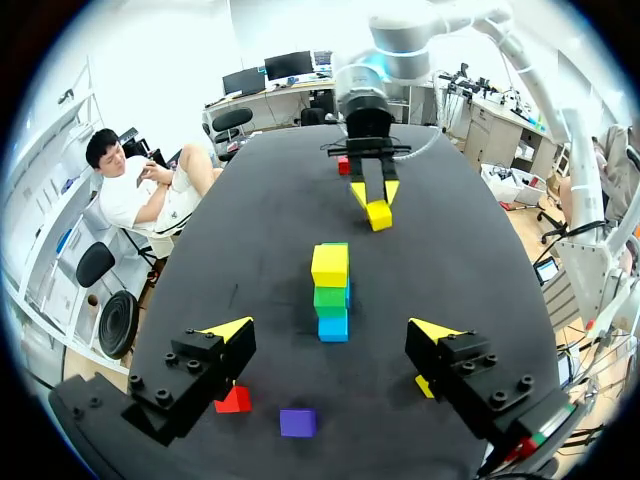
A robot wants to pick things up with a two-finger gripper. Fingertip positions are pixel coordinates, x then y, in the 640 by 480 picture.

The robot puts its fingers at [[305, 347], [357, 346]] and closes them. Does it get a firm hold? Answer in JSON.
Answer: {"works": false, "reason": "misses"}

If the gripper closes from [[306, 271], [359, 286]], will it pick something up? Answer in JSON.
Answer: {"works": true}

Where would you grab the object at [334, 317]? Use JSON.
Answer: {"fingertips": [[304, 293], [358, 293]]}

